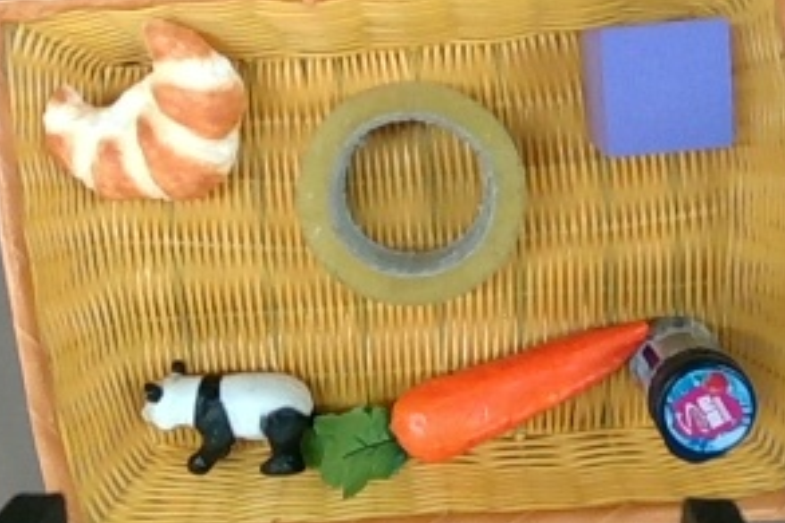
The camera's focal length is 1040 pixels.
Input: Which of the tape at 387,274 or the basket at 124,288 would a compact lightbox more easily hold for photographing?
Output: The tape
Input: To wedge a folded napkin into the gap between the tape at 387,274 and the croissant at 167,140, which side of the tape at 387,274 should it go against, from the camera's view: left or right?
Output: Left
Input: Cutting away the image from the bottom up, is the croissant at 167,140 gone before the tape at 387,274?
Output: No
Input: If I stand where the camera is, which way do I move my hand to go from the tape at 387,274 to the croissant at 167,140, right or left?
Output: Left
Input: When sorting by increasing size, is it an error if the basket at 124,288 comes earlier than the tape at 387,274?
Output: Yes
